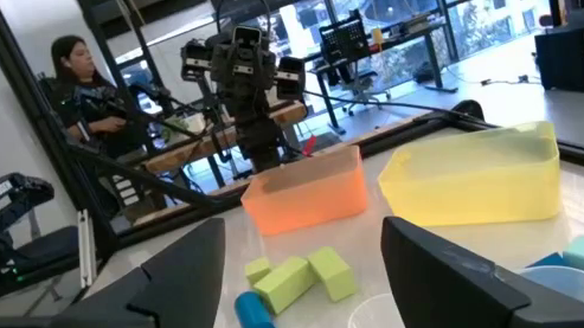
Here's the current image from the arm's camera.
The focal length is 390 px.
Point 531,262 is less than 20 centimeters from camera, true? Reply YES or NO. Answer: NO
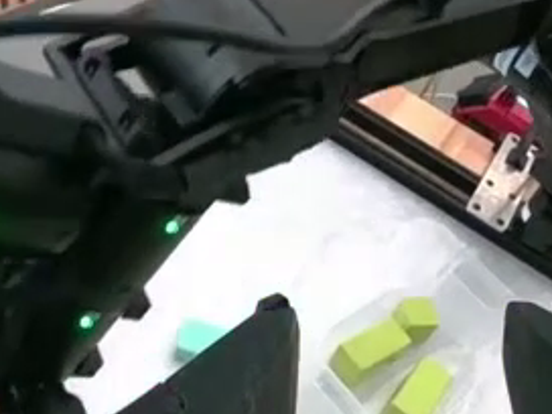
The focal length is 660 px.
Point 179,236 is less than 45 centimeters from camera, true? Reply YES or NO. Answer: YES
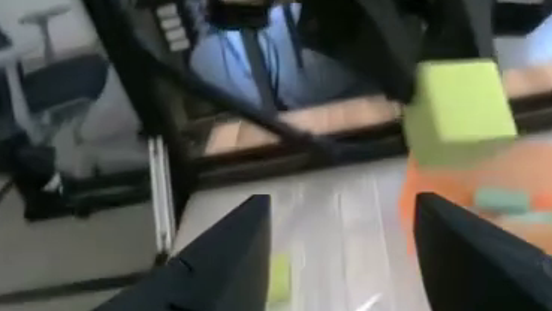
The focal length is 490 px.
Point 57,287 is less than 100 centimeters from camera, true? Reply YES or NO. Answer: NO
